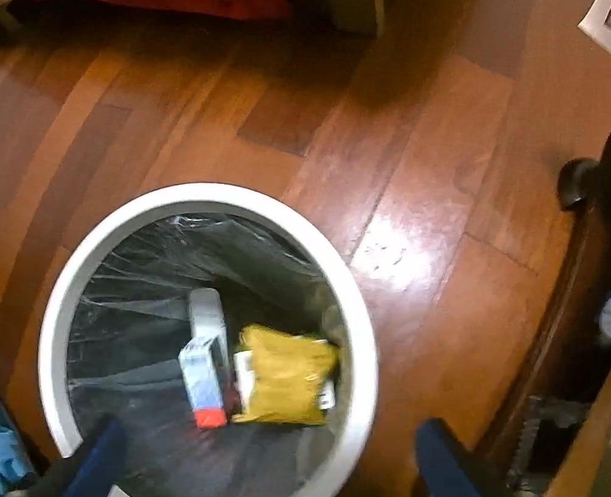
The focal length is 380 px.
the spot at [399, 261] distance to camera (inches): 18.5
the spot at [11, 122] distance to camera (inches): 28.7
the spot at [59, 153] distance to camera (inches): 25.4
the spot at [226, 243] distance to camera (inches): 10.8
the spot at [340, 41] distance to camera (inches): 22.8
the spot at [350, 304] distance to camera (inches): 7.8
